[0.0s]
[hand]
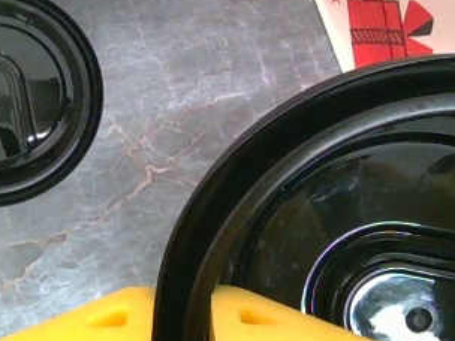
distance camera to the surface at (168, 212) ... 314 millimeters
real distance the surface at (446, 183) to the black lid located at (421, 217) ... 8 millimeters
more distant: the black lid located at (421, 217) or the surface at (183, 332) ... The black lid located at (421, 217)
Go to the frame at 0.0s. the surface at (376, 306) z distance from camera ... 117 millimeters
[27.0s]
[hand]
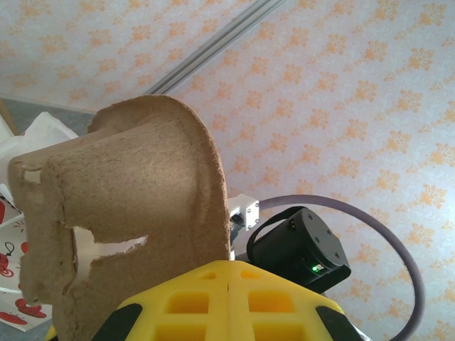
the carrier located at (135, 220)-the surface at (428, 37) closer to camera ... The carrier located at (135, 220)
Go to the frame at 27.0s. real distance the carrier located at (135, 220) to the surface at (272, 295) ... 64 millimeters
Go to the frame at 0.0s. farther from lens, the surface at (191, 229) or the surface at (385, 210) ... The surface at (385, 210)
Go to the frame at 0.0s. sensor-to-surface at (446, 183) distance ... 113 millimeters
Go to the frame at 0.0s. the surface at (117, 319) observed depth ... 82 millimeters
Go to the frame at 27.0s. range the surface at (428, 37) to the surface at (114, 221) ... 780 millimeters
